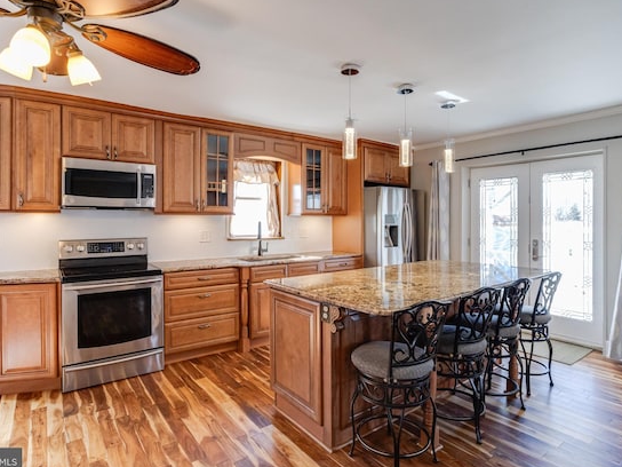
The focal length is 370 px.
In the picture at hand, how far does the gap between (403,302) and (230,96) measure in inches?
93.1

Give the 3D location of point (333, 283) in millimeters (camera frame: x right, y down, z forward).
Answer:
(151, 337, 2548)

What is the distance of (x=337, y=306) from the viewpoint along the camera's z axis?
2.07 m

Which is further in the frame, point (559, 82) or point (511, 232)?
point (511, 232)

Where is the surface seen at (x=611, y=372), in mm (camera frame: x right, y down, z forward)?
(2688, 1243, 3388)

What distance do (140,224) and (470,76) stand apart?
3.37m

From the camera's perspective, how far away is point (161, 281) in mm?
3493

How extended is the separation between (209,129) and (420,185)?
313cm

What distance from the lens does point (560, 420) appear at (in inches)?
101

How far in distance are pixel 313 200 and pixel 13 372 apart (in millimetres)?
3440

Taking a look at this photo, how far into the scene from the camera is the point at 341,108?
3.62 metres

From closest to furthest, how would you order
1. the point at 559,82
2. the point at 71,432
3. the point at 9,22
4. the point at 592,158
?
1. the point at 9,22
2. the point at 71,432
3. the point at 559,82
4. the point at 592,158

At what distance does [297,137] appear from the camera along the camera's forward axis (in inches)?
185

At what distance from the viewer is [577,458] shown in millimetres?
2180

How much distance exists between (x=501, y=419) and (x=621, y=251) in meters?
2.33

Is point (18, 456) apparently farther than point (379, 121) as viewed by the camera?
No

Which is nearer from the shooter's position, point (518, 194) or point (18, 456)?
point (18, 456)

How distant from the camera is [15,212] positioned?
3.20 m

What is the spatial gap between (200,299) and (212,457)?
1761 mm

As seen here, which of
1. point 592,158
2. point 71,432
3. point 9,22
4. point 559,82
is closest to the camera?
point 9,22

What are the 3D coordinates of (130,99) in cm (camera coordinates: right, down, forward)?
(-162, -121, 335)

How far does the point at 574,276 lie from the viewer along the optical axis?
4133mm

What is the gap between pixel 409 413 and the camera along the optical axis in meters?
2.64
